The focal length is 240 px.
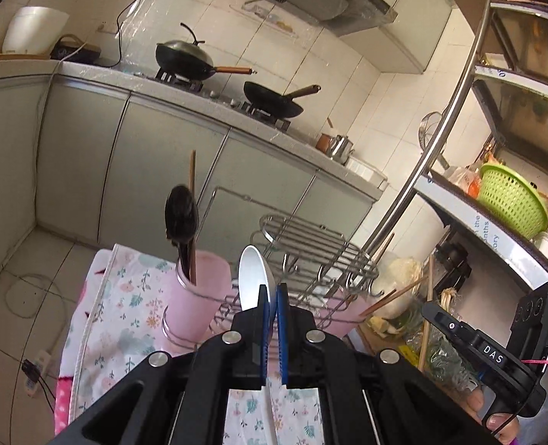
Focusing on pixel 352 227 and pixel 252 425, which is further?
pixel 352 227

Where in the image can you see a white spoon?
[253,275]

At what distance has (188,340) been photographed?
26.2 cm

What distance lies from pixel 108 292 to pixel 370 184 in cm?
109.1

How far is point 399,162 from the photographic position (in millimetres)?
1040

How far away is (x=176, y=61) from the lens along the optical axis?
76.0 cm

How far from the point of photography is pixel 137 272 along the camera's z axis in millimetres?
357

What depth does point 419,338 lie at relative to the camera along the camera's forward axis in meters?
0.489

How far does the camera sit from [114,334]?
24.5cm

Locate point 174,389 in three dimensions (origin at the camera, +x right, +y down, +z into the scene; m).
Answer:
(-0.033, 0.055, 0.059)

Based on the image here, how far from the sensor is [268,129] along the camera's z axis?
810 millimetres

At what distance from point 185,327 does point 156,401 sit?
224 mm

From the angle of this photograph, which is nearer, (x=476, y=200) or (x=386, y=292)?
(x=476, y=200)

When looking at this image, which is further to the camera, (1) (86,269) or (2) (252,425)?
(1) (86,269)

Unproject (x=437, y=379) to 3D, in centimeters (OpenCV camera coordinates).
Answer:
(39.6, 37.3, 37.4)

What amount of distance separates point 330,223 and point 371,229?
8.37 inches

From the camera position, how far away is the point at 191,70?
81.3cm

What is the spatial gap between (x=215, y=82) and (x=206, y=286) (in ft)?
4.202
